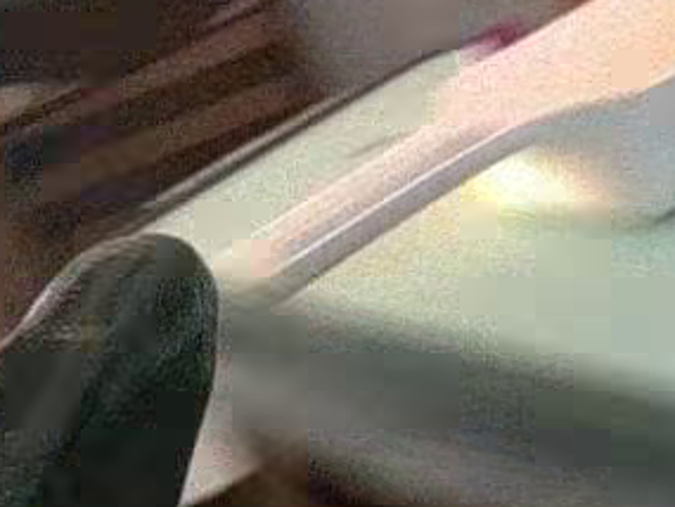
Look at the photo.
Query: Need depth of the point at (652, 105) from the camera.
A: 13 inches B: 6 inches
Result: A
Query: Is the point at (666, 176) less than 20 inches from the camera?
A: Yes B: No
Result: A
Query: Estimate the true distance between the point at (666, 176) and the point at (472, 273).
A: 1 inch B: 3 inches
Result: B
Query: How far back from the lens is the point at (571, 249)?
A: 19 inches B: 13 inches
Result: B
Query: Judging from the image, how far is the point at (8, 399) from the point at (652, 105)?
A: 11 inches B: 6 inches C: 8 inches D: 16 inches
Result: A
Query: The point at (429, 387) and the point at (571, 249): distance?
A: 1 inch B: 2 inches C: 3 inches
Result: C
Query: From the camera, how far is the point at (472, 273)?
A: 14 inches B: 7 inches
Result: A
Query: Does the camera see the point at (8, 399) from a shorter distance than the point at (477, 434)?
A: Yes B: No
Result: A
